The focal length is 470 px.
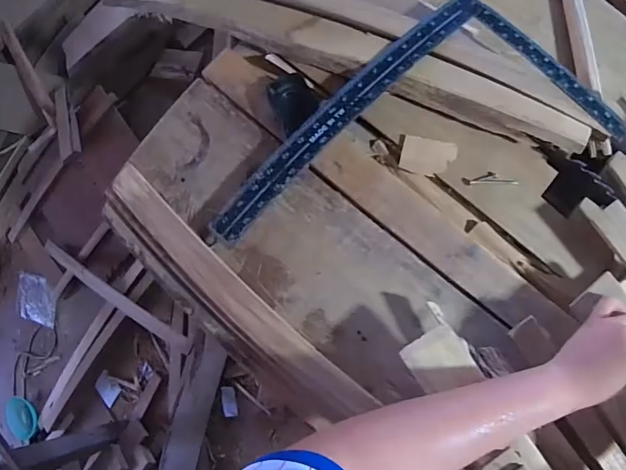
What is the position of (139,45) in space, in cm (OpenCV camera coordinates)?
(-72.7, -71.4, 162.8)

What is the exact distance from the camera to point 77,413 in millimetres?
1486

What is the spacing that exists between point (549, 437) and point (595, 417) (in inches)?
2.30

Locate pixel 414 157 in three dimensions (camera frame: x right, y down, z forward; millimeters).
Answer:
(121, -95, 549)

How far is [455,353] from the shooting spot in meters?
0.432

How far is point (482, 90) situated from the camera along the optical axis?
51.6 centimetres

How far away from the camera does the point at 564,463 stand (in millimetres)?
409

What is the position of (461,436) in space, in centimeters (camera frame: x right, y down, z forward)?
(11.6, 16.9, 34.7)

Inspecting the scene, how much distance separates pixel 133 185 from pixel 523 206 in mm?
497

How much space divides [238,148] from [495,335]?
39.0 cm

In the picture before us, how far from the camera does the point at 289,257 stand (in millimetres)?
549

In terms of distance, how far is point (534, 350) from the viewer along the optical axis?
440 mm

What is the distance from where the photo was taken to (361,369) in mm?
513

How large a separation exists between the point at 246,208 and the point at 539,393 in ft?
1.218

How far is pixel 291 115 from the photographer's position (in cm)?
57.5

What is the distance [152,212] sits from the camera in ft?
1.878
